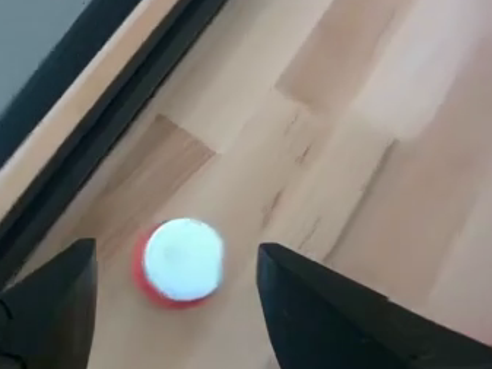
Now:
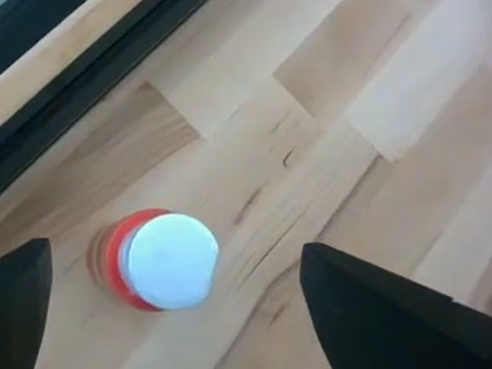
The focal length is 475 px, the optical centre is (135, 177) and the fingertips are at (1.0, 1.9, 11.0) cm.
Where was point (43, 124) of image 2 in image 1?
[74, 166]
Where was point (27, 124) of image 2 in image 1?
[61, 167]
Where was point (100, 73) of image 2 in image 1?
[115, 114]
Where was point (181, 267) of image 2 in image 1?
[194, 264]
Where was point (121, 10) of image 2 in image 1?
[127, 56]
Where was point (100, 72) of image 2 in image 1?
[115, 113]
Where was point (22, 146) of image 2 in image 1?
[60, 186]
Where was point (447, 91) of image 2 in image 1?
[452, 68]
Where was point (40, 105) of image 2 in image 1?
[69, 150]
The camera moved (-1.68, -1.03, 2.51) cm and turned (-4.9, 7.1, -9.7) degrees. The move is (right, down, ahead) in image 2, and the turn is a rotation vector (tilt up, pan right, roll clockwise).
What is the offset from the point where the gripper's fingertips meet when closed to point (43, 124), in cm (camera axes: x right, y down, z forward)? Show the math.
Match in image 1: (74, 166)
Lens distortion: small
Corrected for the turn = (74, 166) rotated by (4.9, -7.1, 9.7) degrees = (19, 109)
Parallax in x = 19 − 43 = -24 px
Pixels from centre = 19 − 135 = -116 px
Depth = (focal length × move right − pixels from centre × move ahead) ÷ parallax = (475 × (-1.68) − (-116) × 2.51) ÷ (-24) = (-798 − (-291.16)) ÷ (-24) = -506.84 ÷ (-24) = 21.1 cm
Right of the camera = (x − centre x) × depth ÷ focal length = (43 − 135) × 21.1 ÷ 475 = -4.1 cm
Down from the camera = (y − centre y) × depth ÷ focal length = (124 − 177) × 21.1 ÷ 475 = -2.4 cm
Offset = (right, down, depth) − fingertips = (-4.1, -2.4, 21.1) − (1.0, 1.9, 11.0) = (-5.1, -4.3, 10.1) cm
If I closed now, would that point be between the fingertips? no
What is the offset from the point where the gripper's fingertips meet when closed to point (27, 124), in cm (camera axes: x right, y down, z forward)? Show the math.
Match in image 1: (61, 167)
Lens distortion: small
Corrected for the turn = (61, 167) rotated by (4.9, -7.1, 9.7) degrees = (5, 108)
Parallax in x = 5 − 27 = -22 px
Pixels from centre = 5 − 135 = -130 px
Depth = (focal length × move right − pixels from centre × move ahead) ÷ parallax = (475 × (-1.68) − (-130) × 2.51) ÷ (-22) = (-798 − (-326.3)) ÷ (-22) = -471.7 ÷ (-22) = 21.4 cm
Right of the camera = (x − centre x) × depth ÷ focal length = (27 − 135) × 21.4 ÷ 475 = -4.9 cm
Down from the camera = (y − centre y) × depth ÷ focal length = (124 − 177) × 21.4 ÷ 475 = -2.4 cm
Offset = (right, down, depth) − fingertips = (-4.9, -2.4, 21.4) − (1.0, 1.9, 11.0) = (-5.9, -4.3, 10.4) cm
If I closed now, would that point be between the fingertips? no
